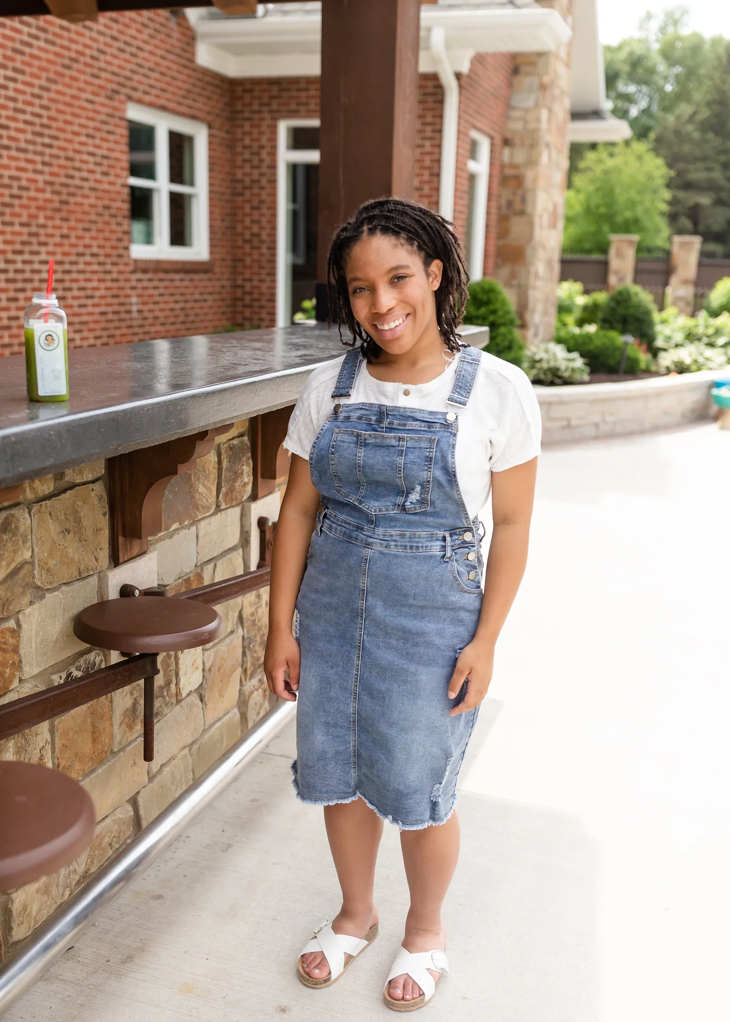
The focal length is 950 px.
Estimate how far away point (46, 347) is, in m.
1.681
